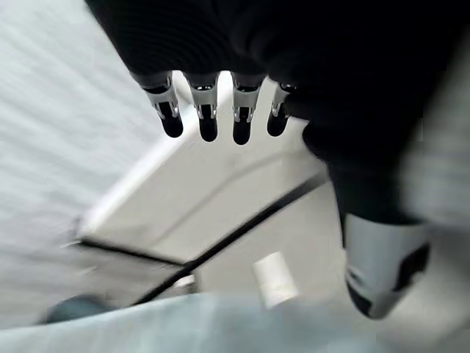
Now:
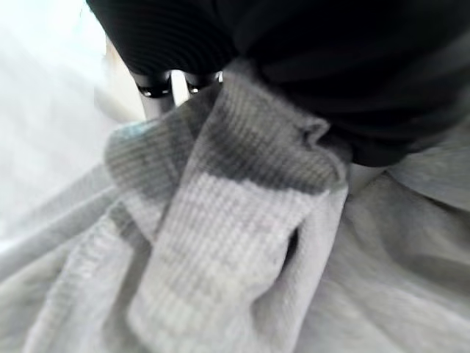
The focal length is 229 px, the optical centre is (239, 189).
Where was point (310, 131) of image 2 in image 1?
moved
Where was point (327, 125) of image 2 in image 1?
moved
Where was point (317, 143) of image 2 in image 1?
moved
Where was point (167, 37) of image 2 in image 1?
on the gripper
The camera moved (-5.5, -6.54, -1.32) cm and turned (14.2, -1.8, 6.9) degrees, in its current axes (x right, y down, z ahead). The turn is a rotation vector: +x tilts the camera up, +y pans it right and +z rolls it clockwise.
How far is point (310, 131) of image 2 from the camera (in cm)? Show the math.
In image 1: it moved, so can't triangulate
Depth: about 6.4 cm
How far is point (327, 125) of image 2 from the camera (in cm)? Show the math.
In image 1: it moved, so can't triangulate
Depth: about 6.3 cm
